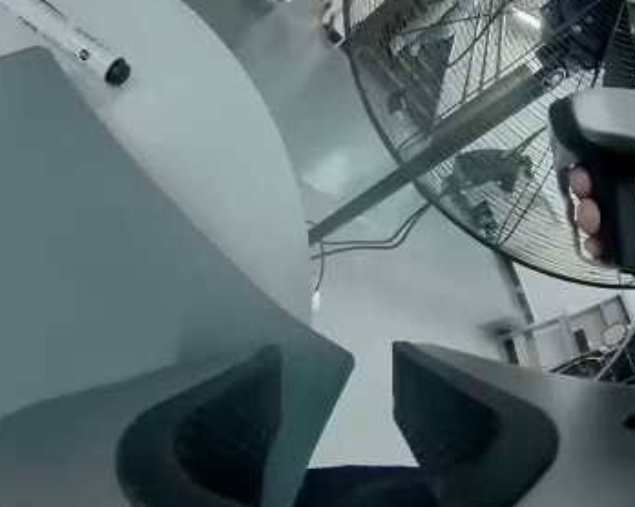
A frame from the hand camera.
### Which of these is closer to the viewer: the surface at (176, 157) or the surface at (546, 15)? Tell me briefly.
That would be the surface at (176, 157).

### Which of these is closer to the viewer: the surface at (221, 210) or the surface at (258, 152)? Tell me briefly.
That would be the surface at (221, 210).

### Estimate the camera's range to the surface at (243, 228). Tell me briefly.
Somewhere near 16.6cm.

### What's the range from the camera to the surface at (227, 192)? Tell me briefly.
16.4cm from the camera.

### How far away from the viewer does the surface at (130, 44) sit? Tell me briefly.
About 13.9cm.

